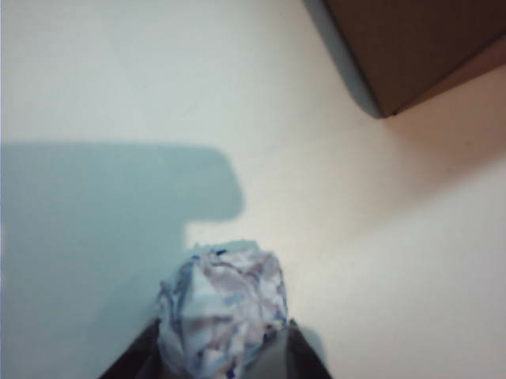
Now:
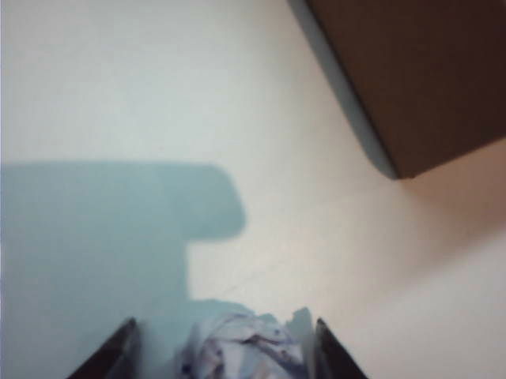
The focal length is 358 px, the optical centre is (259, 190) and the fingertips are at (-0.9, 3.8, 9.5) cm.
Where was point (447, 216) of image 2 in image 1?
[429, 153]
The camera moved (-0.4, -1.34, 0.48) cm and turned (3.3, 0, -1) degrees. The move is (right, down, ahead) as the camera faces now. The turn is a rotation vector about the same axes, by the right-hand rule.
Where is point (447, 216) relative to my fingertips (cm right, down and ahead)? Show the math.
In image 1: (429, 153)
Lens distortion: small
Without the rotation = (429, 153) rotated by (-3.3, 0, 1) degrees = (429, 177)
Shift in y = 177 - 216 = -39 px
Pixels from centre = 177 - 190 = -13 px
Depth = (focal length * move down - pixels from centre * move ahead) / shift = (358 * (-1.34) - (-13) * 0.48) / (-39) = (-479.72 - (-6.24)) / (-39) = -473.48 / (-39) = 12.1 cm
Right of the camera = (x - centre x) * depth / focal length = (447 - 259) * 12.1 / 358 = 6.4 cm
Down from the camera = (y - centre y) * depth / focal length = (216 - 190) * 12.1 / 358 = 0.9 cm
From the fingertips = (right, down, depth) - fingertips = (6.4, 0.9, 12.1) - (-0.9, 3.8, 9.5) = (7.3, -2.9, 2.6) cm
Between the fingers? no
